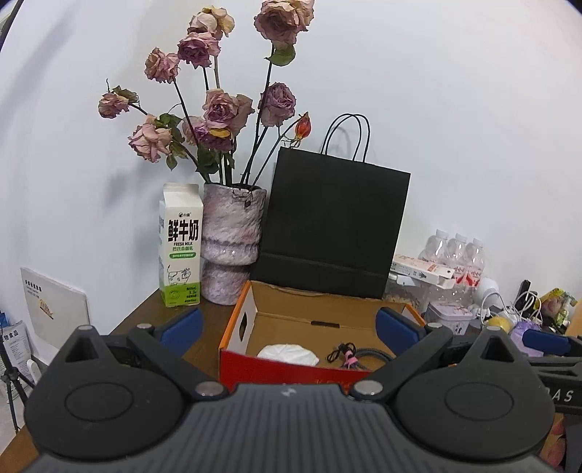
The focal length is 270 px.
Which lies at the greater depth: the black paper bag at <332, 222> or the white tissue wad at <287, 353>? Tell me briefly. The black paper bag, by depth.
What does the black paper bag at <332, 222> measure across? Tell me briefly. My estimate is 25.0 centimetres.
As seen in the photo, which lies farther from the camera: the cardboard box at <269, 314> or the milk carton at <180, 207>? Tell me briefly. The cardboard box is the farther one.
